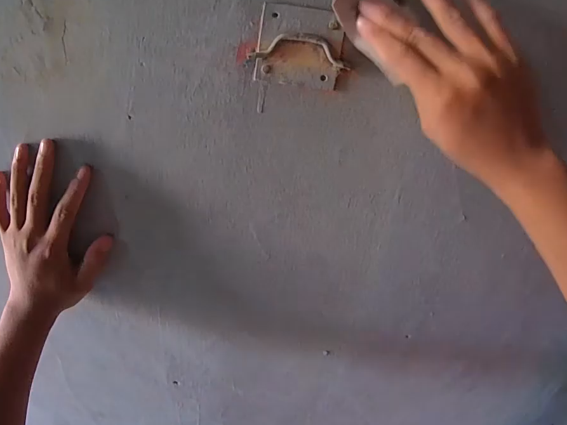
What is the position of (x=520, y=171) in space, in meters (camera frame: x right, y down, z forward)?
(0.162, -0.029, 0.232)

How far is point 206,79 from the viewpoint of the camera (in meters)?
0.280

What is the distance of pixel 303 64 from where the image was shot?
277 mm

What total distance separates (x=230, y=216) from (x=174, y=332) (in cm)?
17.0

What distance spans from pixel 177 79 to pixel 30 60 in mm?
132

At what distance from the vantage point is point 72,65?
0.263 meters

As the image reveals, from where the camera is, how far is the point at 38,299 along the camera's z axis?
31.8 centimetres

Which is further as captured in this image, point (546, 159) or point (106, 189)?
point (106, 189)

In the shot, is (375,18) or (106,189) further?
(106,189)

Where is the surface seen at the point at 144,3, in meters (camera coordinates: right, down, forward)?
(-0.102, -0.154, 0.245)

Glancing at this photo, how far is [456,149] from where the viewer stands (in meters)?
0.249

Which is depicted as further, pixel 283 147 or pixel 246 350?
pixel 246 350

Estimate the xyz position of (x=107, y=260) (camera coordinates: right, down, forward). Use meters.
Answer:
(-0.175, 0.047, 0.361)

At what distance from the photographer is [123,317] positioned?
40.0cm

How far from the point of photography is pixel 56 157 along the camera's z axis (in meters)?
0.294

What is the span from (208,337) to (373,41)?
344 millimetres

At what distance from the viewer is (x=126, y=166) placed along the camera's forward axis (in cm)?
31.1

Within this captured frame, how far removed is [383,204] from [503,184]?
0.400ft

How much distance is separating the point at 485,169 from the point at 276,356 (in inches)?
12.68

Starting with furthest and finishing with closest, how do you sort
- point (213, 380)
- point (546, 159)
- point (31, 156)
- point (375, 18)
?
1. point (213, 380)
2. point (31, 156)
3. point (375, 18)
4. point (546, 159)

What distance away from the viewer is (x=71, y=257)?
33.4cm

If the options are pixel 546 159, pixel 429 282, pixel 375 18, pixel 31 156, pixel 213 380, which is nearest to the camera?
pixel 546 159

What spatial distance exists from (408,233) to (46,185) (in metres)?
0.336
